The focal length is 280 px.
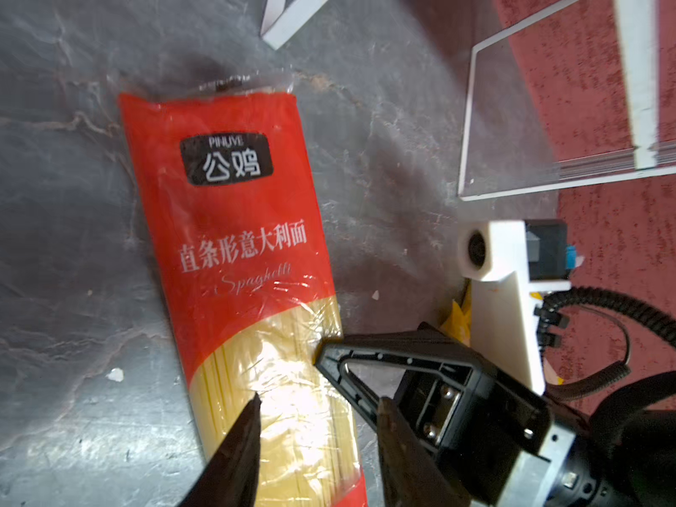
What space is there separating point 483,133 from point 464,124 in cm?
6.2

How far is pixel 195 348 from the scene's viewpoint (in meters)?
0.131

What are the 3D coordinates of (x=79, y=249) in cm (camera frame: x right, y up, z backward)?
(-11.4, 0.2, -11.8)

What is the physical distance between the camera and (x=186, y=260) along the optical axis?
125mm

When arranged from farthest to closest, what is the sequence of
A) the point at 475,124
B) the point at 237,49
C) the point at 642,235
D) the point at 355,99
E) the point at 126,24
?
the point at 642,235 → the point at 475,124 → the point at 355,99 → the point at 237,49 → the point at 126,24

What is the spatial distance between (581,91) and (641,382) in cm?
65.0

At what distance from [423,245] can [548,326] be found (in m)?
0.157

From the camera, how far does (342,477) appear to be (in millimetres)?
165

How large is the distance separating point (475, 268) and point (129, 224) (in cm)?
18.7

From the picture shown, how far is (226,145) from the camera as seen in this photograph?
128 millimetres

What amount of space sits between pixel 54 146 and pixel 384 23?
0.901 feet

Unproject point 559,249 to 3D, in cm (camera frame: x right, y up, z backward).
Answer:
(11.4, 0.2, -15.5)

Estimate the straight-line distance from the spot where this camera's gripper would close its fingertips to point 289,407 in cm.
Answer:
6.2

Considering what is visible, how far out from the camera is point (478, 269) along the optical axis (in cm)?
17.0

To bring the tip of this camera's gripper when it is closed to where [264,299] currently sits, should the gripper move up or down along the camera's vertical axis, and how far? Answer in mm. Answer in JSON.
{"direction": "up", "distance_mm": 29}

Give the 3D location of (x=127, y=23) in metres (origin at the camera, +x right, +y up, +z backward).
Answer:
(-0.101, 0.104, -0.130)

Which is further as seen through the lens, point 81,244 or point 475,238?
point 475,238

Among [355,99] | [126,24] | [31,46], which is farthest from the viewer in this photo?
[355,99]

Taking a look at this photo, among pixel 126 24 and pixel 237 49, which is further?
pixel 237 49

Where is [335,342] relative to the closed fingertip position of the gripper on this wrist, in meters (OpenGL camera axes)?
(0.005, 0.005, -0.062)

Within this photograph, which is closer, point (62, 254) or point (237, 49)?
point (62, 254)

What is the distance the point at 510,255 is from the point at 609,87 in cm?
66.5

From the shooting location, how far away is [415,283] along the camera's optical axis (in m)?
0.304

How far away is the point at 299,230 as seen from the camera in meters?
0.148

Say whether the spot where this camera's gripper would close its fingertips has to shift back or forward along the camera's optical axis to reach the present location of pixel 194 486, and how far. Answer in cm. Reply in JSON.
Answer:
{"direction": "back", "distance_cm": 3.3}

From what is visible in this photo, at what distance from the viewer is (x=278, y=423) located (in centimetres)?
14.5

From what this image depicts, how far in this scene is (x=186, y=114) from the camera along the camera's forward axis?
121mm
